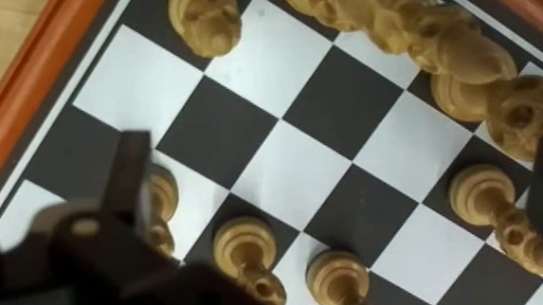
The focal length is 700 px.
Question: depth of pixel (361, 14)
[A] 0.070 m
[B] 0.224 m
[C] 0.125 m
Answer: B

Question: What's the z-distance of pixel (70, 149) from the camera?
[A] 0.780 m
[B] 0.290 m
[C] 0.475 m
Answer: B

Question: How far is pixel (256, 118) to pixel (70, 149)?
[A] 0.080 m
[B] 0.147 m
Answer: A

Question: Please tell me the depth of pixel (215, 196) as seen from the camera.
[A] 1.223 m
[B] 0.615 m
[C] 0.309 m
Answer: C

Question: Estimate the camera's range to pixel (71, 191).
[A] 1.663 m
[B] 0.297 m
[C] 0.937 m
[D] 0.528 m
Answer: B

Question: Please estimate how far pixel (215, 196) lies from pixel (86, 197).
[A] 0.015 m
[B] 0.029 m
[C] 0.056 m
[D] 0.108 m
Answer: C

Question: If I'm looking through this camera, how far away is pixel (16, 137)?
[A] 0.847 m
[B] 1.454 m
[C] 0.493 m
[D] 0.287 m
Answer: D

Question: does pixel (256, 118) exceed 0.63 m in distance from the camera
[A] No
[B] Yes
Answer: A

